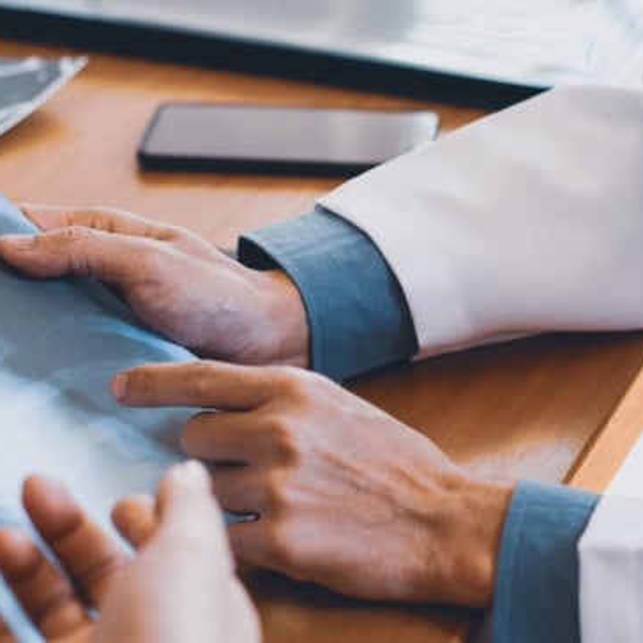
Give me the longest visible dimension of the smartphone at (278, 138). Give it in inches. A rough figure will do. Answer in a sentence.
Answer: The actual length of the smartphone at (278, 138) is close to 6 in.
